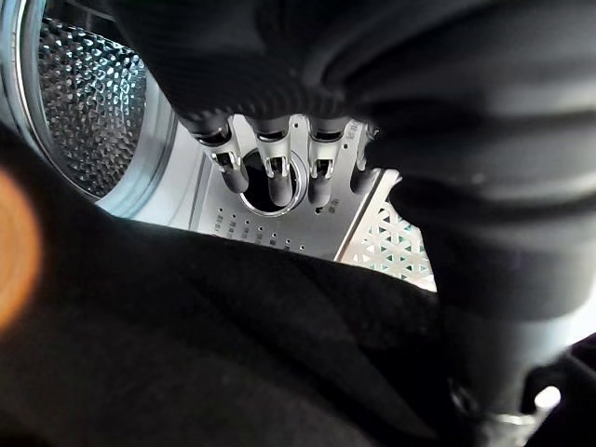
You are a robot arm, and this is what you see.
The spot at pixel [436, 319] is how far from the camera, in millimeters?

Approximately 104 millimeters.

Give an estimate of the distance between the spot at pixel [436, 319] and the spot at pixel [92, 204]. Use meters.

Somewhere around 0.136 meters.

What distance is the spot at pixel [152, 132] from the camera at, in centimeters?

31.6 centimeters, roughly.

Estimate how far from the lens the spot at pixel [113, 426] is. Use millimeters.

I'd estimate 75 millimeters.

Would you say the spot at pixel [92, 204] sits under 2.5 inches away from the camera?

no

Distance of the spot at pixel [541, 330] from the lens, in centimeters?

Looks like 6.3 centimeters.

